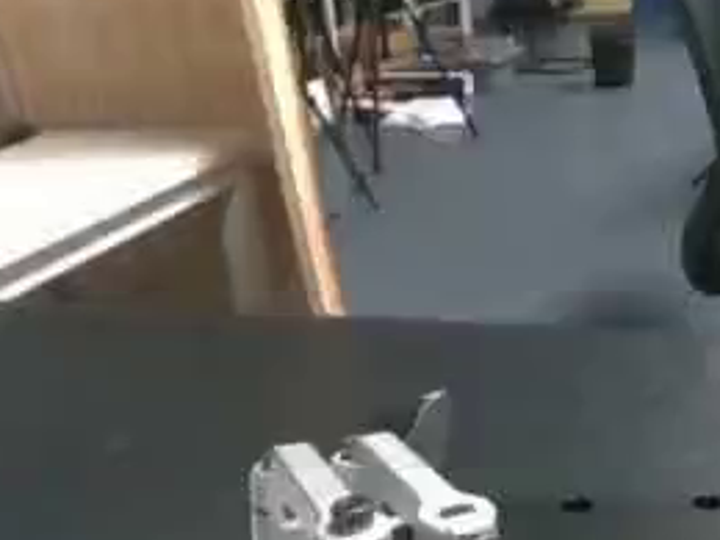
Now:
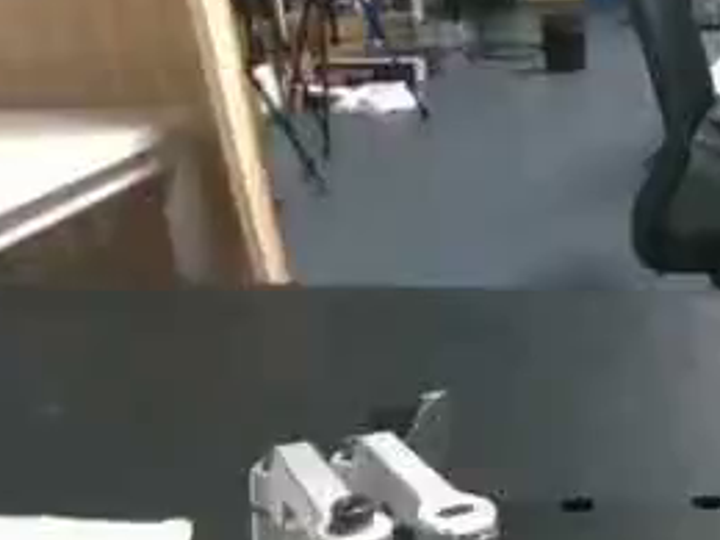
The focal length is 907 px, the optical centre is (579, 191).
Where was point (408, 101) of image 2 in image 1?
[456, 116]
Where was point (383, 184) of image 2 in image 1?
[433, 199]
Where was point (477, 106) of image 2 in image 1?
[525, 122]
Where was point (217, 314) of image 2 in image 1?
[275, 347]
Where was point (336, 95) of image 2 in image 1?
[386, 110]
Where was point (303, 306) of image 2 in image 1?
[359, 340]
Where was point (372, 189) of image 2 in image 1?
[422, 204]
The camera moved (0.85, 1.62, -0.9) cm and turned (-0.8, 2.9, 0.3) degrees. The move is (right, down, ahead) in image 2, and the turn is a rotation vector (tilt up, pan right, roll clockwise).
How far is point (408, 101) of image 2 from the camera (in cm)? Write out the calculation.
Match in image 1: (456, 116)
Lens distortion: small
Corrected for the turn = (456, 116) rotated by (0.8, -2.9, -0.3) degrees = (408, 103)
Disparity in y = 103 - 101 = 2 px, too small to triangulate
Estimated depth ≈ 485.1 cm
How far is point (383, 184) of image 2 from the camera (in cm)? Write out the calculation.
Match in image 1: (433, 199)
Lens distortion: small
Corrected for the turn = (433, 199) rotated by (0.8, -2.9, -0.3) degrees = (385, 187)
Disparity in y = 187 - 184 = 3 px, too small to triangulate
Estimated depth ≈ 367.1 cm
